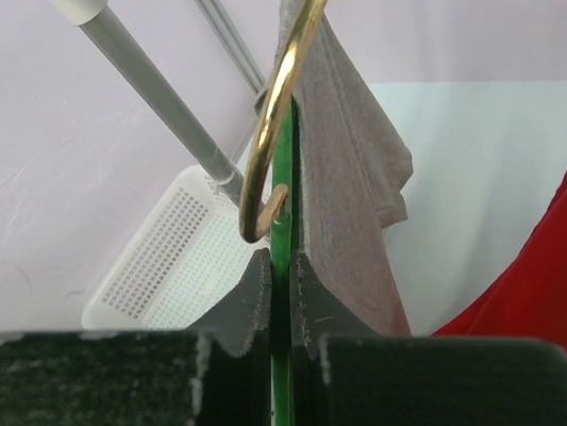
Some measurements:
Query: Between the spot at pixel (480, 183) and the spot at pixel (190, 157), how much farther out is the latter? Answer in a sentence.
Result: The spot at pixel (190, 157) sits deeper in the scene than the spot at pixel (480, 183), by 26.2 cm.
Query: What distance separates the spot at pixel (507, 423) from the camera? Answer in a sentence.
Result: Relative to the camera, the spot at pixel (507, 423) sits at a depth of 3.0 cm.
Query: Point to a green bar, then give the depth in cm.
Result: (281, 224), 13.4 cm
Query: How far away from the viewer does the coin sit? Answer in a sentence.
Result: I can't find the coin in this picture.
